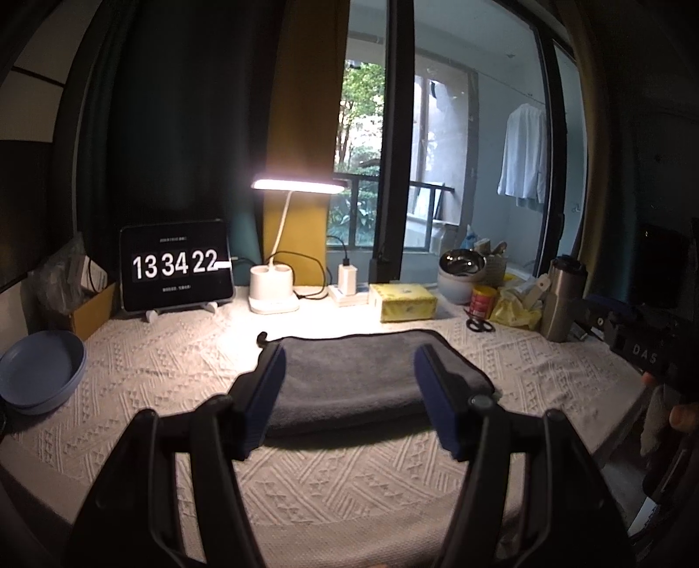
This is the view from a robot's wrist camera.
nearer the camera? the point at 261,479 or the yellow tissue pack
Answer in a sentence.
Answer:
Comparing the point at 261,479 and the yellow tissue pack, the smaller distance from the camera belongs to the point at 261,479.
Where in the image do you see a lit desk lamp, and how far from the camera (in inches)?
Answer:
272,286, 21.3 inches
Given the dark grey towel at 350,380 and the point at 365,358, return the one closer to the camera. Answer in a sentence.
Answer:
The nearer to the camera, of the dark grey towel at 350,380 and the point at 365,358, is the dark grey towel at 350,380.
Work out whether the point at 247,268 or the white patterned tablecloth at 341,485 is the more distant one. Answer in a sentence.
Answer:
Checking the point at 247,268 against the white patterned tablecloth at 341,485, the farther from the camera turns out to be the point at 247,268.
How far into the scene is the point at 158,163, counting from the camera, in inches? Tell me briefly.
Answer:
The point at 158,163 sits 16.9 inches from the camera.
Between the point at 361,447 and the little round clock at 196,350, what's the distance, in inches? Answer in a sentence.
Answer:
I don't see the little round clock anywhere in the frame.
